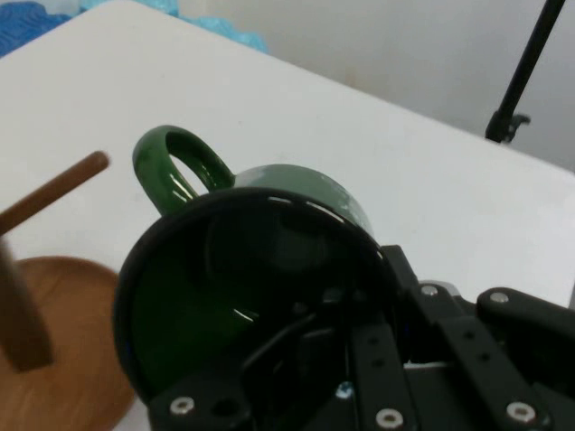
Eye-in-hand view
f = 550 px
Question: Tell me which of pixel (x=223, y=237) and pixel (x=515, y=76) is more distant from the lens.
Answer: pixel (x=515, y=76)

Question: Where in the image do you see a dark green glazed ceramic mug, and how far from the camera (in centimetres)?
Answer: (x=270, y=270), 22 cm

